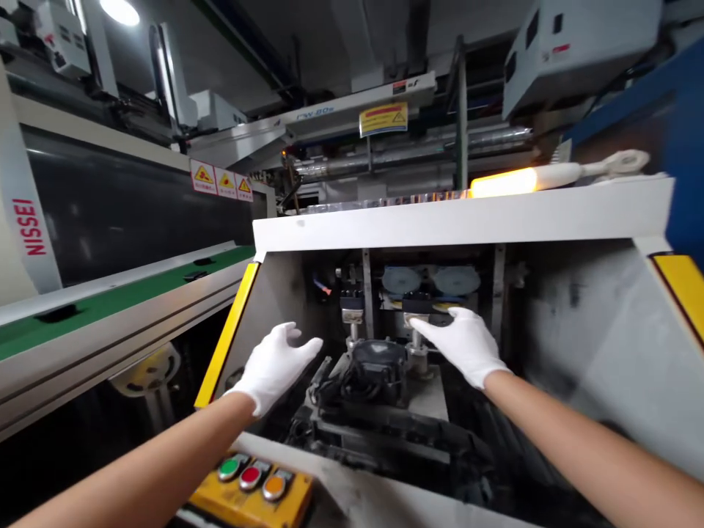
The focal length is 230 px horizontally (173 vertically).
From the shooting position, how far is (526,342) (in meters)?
0.861

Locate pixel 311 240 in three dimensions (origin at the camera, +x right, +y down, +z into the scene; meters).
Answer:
(-0.093, -0.072, 0.522)

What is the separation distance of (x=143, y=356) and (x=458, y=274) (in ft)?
2.251

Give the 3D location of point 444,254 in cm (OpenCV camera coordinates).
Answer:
(29.5, -4.2, 80.1)

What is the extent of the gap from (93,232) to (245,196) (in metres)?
0.749

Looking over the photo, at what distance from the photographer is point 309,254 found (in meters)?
0.949

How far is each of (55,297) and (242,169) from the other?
1.799 meters

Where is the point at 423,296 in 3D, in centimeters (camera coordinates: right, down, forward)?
(13.1, 8.1, 45.7)

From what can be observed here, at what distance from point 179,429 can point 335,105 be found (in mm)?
1980

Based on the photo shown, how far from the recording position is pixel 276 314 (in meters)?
0.651

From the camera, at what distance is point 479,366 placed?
308mm

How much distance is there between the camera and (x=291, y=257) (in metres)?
0.726

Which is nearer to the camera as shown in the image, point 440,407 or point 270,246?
point 440,407

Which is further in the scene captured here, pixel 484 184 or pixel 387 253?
pixel 387 253

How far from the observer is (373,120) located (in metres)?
1.411

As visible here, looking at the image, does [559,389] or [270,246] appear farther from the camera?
[559,389]

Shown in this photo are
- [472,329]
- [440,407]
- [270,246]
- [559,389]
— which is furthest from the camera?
[559,389]

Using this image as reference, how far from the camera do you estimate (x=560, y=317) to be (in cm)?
65.9

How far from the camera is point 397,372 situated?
38.3 cm

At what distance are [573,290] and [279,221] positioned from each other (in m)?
0.718

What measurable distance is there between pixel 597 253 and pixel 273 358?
2.125 ft

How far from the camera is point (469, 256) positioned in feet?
2.446

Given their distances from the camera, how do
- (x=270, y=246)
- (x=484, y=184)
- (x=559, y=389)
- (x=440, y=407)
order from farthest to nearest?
(x=559, y=389) > (x=270, y=246) > (x=484, y=184) > (x=440, y=407)
